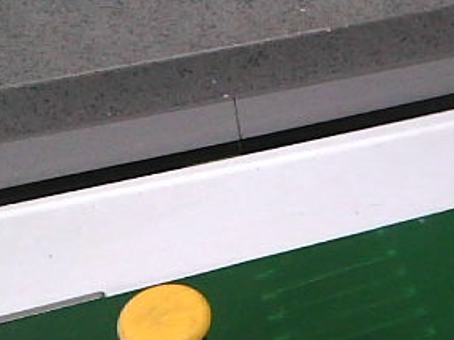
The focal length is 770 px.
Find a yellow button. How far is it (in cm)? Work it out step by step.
Pixel: (165, 321)
Edge pixels: (120, 334), (209, 308)
Size in the image = √((209 - 120)² + (334 - 308)²) = 93 px
Actual size ≈ 3.7 cm
Depth = focal length · actual size / size in the image = 770 · 3.7 / 93 = 30.6 cm
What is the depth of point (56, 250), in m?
0.546
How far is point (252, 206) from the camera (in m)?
0.567
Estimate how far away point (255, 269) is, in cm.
43.2
